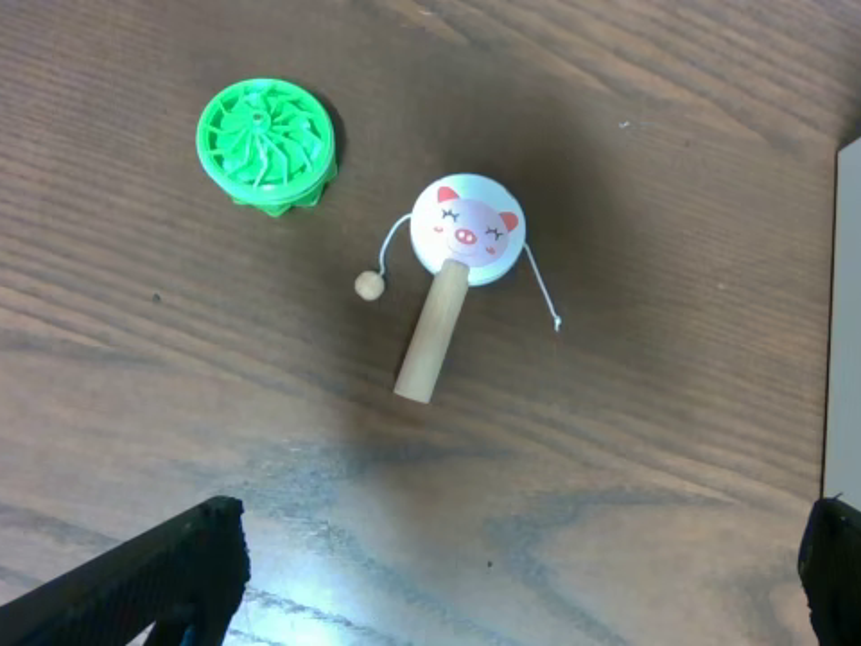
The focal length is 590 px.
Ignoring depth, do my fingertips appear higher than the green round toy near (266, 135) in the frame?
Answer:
No.
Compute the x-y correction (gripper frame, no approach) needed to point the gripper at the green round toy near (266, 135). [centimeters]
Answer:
Move the gripper 9.7 centimeters left and 3.9 centimeters up.
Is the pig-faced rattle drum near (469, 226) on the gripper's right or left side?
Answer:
Easy: left.
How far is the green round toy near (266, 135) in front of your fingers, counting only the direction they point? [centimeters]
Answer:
16.4 centimeters forward.
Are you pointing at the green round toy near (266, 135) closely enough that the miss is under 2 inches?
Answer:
no
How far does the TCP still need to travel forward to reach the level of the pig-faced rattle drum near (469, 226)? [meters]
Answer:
It's 0.173 meters.
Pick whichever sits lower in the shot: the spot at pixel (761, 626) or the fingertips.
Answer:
The spot at pixel (761, 626) is lower in the shot.
